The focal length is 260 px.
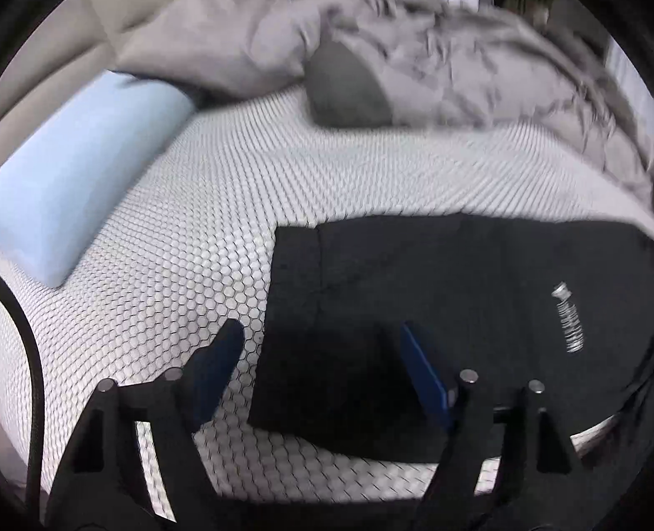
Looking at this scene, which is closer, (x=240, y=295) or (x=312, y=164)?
(x=240, y=295)

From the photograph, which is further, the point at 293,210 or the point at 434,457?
the point at 293,210

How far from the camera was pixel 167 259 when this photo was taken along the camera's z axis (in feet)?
0.67

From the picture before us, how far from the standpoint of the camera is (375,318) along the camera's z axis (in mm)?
176

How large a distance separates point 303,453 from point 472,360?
12.9 cm

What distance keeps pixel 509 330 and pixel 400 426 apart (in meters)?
0.11

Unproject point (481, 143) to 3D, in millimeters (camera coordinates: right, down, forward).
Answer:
(240, -185, 305)

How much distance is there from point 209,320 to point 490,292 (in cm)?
22.4

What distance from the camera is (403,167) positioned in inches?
10.55

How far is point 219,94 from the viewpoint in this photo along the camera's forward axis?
1.074ft

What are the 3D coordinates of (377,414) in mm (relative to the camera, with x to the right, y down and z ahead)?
(33, 95, 140)

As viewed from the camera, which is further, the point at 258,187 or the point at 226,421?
the point at 258,187

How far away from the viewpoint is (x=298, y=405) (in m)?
0.15

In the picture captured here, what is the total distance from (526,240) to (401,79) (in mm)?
250

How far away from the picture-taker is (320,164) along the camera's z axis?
0.875 ft

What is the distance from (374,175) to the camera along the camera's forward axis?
0.850 feet

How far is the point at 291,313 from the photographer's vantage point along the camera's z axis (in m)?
0.18

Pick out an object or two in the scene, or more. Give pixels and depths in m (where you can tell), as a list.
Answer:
- honeycomb-patterned bed cover (193, 211): 0.233 m
- dark grey cushion (347, 89): 0.259 m
- light blue pillow (77, 173)
- black cable (31, 347)
- crumpled grey duvet (472, 57)
